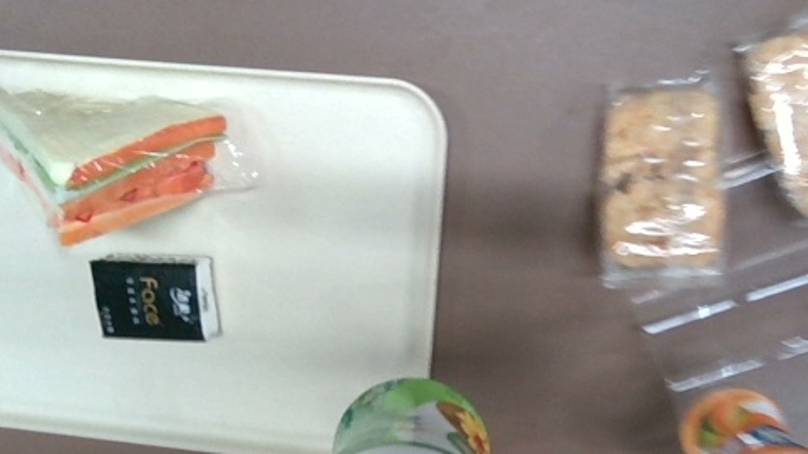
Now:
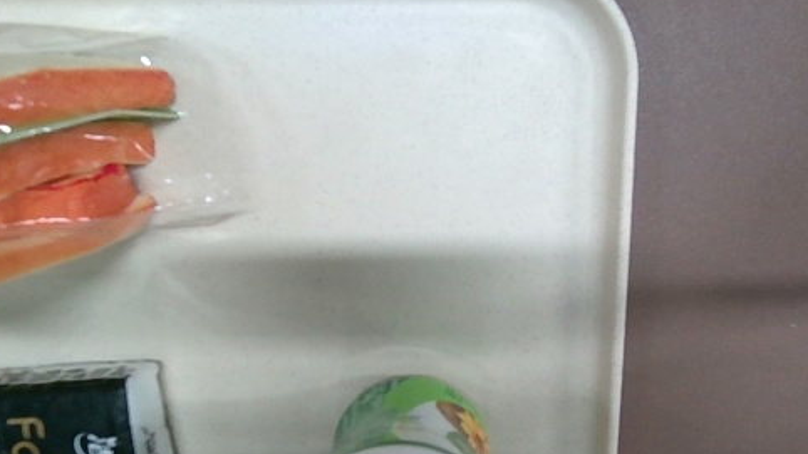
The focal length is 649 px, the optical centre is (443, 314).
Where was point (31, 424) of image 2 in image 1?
[151, 281]
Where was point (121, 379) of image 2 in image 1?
[193, 264]
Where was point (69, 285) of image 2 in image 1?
[169, 215]
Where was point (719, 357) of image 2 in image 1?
[492, 282]
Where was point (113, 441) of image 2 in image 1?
[188, 293]
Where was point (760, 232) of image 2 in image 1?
[513, 220]
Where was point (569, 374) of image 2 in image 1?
[414, 283]
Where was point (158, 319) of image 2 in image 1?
[212, 236]
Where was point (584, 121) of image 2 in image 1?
[424, 157]
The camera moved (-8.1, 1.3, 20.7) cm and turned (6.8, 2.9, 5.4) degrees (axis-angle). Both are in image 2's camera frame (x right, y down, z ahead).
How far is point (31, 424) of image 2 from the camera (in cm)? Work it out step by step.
Same point in image 1: (151, 281)
Lens distortion: small
Without the rotation = (151, 281) rotated by (-6.8, -2.9, -5.4) degrees = (111, 388)
Parallax in x = 111 - 31 = 80 px
Pixels from centre = 111 - 443 = -332 px
Depth = (focal length · move right - pixels from centre · move ahead) / parallax = (649 · (-8.1) - (-332) · 20.7) / 80 = (-5256.9 - (-6872.4)) / 80 = 1615.5 / 80 = 20.2 cm
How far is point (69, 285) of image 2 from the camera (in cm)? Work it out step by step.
Same point in image 1: (169, 215)
Lens distortion: small
Without the rotation = (169, 215) rotated by (-6.8, -2.9, -5.4) degrees = (127, 319)
Parallax in x = 127 - 69 = 58 px
Pixels from centre = 127 - 443 = -316 px
Depth = (focal length · move right - pixels from centre · move ahead) / parallax = (649 · (-8.1) - (-316) · 20.7) / 58 = (-5256.9 - (-6541.2)) / 58 = 1284.3 / 58 = 22.1 cm
